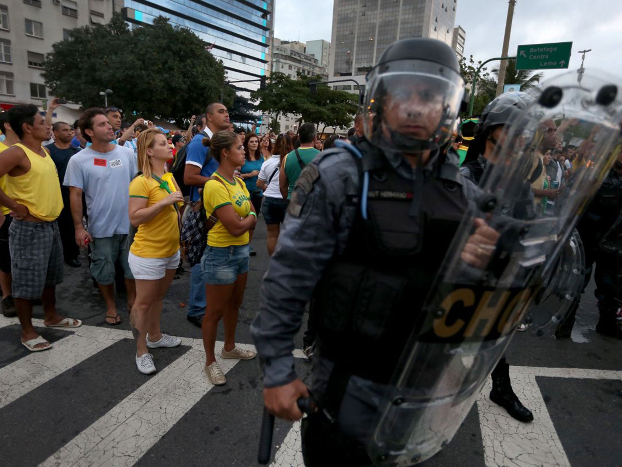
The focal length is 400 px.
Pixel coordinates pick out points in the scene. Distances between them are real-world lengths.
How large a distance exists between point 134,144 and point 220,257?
4.97 m

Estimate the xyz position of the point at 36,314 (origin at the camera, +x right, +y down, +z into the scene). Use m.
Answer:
(-2.93, 0.86, 4.30)

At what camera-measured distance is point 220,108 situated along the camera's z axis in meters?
4.87

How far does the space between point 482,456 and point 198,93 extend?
34321mm

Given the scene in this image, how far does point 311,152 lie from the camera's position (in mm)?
4734

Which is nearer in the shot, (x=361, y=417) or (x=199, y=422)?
(x=361, y=417)

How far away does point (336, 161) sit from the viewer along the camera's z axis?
1.30 m

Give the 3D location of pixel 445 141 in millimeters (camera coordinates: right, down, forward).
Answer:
(459, -313, 1372)

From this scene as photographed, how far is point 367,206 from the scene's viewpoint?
48.3 inches

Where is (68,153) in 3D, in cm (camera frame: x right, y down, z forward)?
(-331, -108, 550)

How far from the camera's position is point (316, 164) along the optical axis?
52.3 inches

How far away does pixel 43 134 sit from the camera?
11.8 ft

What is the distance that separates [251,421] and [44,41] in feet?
140

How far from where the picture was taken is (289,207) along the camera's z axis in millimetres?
1357

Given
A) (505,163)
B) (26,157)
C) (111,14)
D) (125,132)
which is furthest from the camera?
(111,14)

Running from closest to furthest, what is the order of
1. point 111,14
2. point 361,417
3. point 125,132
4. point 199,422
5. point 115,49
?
point 361,417 → point 199,422 → point 125,132 → point 115,49 → point 111,14

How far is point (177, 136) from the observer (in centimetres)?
1200

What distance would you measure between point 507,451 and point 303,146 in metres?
3.61

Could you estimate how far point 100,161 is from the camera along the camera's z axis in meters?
3.95

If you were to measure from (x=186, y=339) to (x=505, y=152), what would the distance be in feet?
11.4

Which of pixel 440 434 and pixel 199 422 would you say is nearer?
pixel 440 434

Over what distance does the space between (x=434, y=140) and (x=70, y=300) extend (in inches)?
186

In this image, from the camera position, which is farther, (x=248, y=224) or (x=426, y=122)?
(x=248, y=224)
